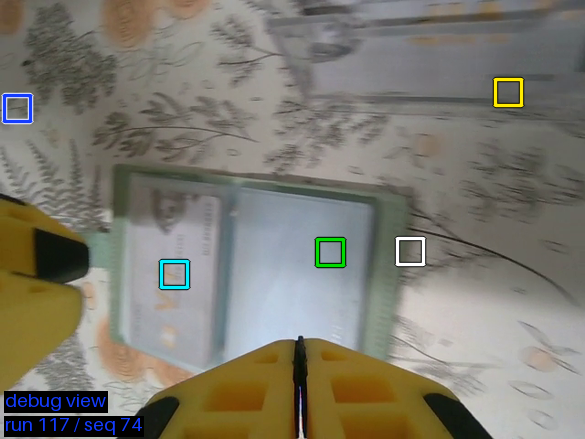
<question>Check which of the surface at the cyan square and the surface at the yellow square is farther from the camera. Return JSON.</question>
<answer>{"estimate": "surface at the cyan square"}</answer>
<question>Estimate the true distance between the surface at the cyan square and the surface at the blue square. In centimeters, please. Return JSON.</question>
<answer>{"estimate_cm": 16.9}</answer>
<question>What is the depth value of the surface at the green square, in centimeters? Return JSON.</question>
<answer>{"estimate_cm": 15.7}</answer>
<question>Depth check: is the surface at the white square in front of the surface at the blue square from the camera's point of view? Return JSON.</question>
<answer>{"estimate": true}</answer>
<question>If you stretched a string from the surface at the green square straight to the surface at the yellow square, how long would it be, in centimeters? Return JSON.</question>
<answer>{"estimate_cm": 8.9}</answer>
